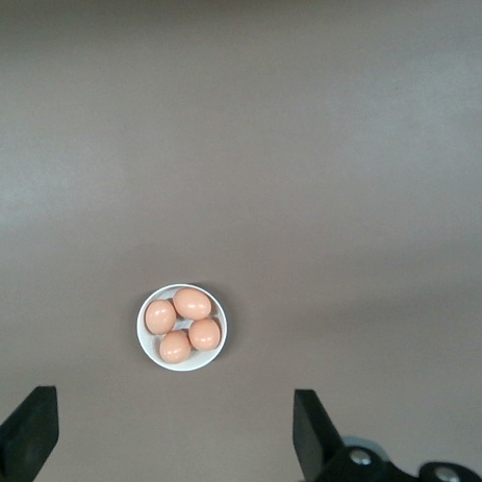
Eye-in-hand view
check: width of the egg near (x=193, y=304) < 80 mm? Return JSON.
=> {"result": true}
